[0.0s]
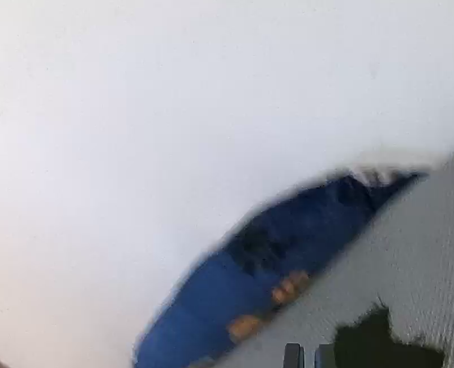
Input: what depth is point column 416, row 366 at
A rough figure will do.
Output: 20 cm
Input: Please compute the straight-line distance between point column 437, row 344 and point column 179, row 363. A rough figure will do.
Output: 46 cm
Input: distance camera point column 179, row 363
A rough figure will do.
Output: 54 cm
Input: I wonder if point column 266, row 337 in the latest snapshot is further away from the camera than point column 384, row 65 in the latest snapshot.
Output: yes
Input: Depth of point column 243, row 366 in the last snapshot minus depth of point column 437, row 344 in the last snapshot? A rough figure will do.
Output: 24 cm
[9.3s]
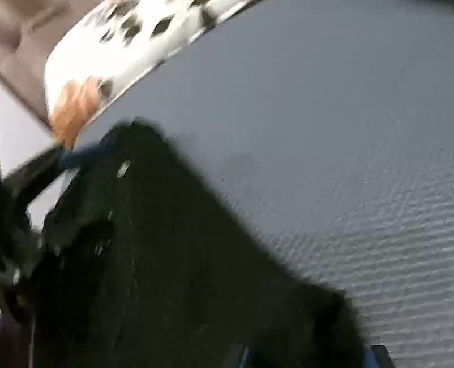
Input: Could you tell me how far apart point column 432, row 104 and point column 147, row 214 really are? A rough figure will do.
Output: 19 cm
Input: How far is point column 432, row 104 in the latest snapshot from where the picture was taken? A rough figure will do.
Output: 19 cm
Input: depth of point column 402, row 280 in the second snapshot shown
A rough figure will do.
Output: 13 cm
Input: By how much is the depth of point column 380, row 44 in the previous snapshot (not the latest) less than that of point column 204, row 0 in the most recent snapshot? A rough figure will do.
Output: 29 cm
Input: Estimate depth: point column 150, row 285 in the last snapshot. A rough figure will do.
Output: 18 cm
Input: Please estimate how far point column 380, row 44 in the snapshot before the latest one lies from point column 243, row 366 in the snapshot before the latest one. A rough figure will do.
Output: 46 cm
